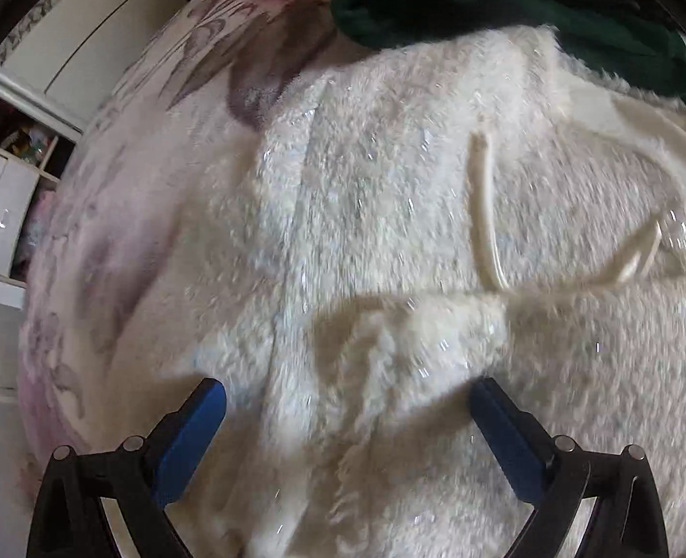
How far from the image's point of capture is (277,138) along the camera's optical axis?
0.414 ft

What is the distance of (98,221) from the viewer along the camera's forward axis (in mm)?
245

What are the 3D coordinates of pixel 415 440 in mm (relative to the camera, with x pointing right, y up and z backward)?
(22, -49, -80)

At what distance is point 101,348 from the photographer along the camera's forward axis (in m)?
0.190

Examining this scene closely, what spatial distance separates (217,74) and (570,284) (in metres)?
0.333

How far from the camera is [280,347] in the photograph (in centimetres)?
9.9

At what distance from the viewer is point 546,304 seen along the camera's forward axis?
3.04 inches

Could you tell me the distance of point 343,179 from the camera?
0.357 feet

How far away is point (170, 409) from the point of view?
0.351ft

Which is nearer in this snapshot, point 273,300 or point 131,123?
point 273,300

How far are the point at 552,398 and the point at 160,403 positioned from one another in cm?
15.6

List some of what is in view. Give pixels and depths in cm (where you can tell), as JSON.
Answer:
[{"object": "dark green garment", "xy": [490, 7]}, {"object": "cream drawstring", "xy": [485, 225], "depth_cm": 8.9}, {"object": "fluffy white garment", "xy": [393, 235], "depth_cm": 9.8}]

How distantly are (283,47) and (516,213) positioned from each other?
25.2 centimetres

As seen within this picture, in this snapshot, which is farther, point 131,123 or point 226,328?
point 131,123

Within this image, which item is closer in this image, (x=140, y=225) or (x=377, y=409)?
(x=377, y=409)

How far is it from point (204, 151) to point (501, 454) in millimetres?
248

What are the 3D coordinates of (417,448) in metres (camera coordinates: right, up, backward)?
(0.023, -0.052, -0.079)

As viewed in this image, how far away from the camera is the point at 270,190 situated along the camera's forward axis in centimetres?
11.8
